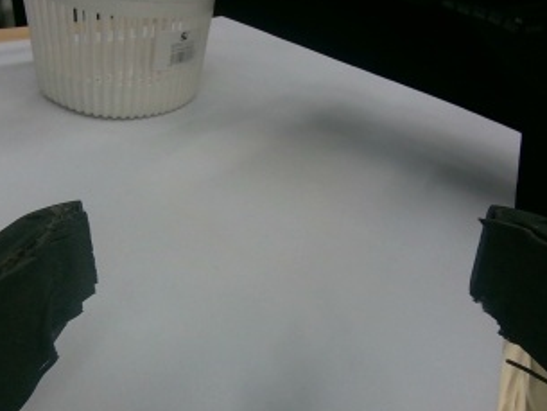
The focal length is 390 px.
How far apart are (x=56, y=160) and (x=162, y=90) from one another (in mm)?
108

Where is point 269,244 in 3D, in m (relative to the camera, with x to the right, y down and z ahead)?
(-0.003, 0.024, 0.242)

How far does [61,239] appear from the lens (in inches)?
2.97

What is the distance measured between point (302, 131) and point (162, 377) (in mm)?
276

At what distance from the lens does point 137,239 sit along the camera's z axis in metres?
0.217

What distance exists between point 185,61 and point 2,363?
30.5 cm

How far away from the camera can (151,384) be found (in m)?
0.156

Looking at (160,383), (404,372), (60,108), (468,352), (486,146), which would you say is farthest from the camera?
(486,146)

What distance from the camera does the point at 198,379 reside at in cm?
16.3

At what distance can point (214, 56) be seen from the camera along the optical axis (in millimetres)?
499

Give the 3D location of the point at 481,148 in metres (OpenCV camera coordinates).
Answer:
(0.237, -0.066, 0.462)

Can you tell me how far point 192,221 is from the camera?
0.789ft

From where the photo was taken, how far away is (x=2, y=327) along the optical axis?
0.059 meters

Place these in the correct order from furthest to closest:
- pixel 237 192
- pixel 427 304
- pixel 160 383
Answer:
pixel 237 192, pixel 427 304, pixel 160 383

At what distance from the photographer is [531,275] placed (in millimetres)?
77

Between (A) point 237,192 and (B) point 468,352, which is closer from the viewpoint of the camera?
(B) point 468,352

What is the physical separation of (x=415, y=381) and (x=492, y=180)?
0.905 ft

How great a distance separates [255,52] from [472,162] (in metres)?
0.318

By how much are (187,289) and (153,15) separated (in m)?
0.198

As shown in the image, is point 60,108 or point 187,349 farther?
point 60,108

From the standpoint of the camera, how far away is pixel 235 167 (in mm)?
302

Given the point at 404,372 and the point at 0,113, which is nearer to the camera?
the point at 404,372

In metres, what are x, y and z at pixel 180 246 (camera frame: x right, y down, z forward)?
(-0.054, 0.024, 0.221)
